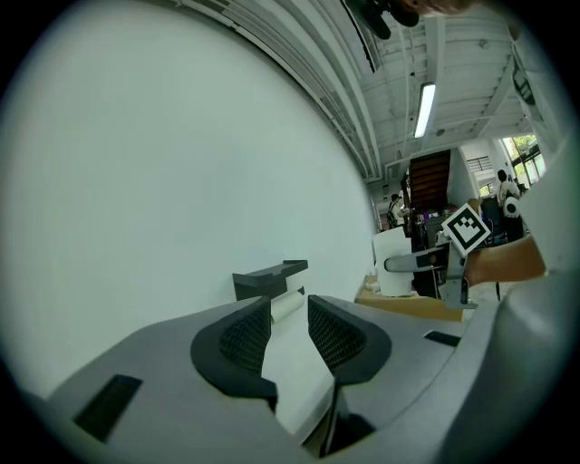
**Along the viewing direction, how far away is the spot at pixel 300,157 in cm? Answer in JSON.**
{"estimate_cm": 66.7}

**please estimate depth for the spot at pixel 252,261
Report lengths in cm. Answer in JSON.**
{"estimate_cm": 34.0}

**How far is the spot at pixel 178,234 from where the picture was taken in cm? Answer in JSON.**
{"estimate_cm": 21.7}

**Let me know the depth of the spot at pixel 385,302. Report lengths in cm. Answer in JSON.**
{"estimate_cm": 83.4}

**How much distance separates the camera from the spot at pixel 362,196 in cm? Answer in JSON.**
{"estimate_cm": 244.5}

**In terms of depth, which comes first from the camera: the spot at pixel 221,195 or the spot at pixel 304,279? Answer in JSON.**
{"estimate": "spot at pixel 221,195"}

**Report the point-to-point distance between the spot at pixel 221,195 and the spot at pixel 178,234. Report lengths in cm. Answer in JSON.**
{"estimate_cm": 13.4}

